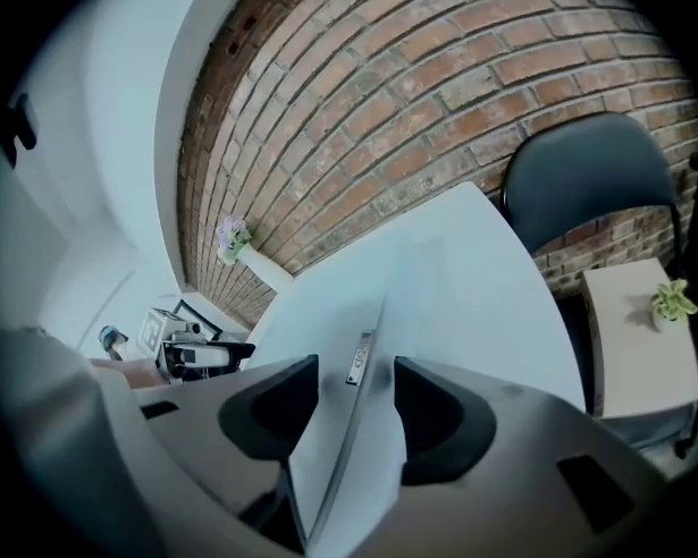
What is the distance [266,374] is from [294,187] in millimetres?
489

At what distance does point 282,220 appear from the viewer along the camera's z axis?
1.772 ft

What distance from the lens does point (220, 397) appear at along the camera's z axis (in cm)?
4.4

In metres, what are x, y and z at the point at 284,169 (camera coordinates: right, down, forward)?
(-0.178, -0.296, 0.405)

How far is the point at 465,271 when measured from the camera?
145mm

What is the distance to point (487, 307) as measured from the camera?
120mm

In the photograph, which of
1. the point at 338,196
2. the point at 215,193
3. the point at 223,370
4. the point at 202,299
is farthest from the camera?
the point at 202,299

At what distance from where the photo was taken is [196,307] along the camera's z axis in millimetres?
1782

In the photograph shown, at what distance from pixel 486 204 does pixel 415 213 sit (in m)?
0.181

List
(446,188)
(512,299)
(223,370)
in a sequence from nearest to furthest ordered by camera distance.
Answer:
1. (512,299)
2. (223,370)
3. (446,188)

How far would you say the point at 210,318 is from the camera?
73.39 inches

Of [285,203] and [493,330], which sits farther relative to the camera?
[285,203]

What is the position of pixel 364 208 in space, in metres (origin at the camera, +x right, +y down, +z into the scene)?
(0.040, -0.182, 0.418)

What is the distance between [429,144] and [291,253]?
0.563 metres

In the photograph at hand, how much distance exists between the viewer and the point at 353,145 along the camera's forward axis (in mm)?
317

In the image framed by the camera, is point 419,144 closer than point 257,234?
Yes

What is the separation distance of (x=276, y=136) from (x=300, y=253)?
1.269 ft

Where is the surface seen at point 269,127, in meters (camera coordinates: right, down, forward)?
(-0.204, -0.380, 0.327)

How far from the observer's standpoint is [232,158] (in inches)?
16.34

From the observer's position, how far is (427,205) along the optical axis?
33.8cm

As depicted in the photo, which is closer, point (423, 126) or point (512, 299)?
point (512, 299)

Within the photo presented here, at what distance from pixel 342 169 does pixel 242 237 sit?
17.19 inches

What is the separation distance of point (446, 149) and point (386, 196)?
0.168 metres
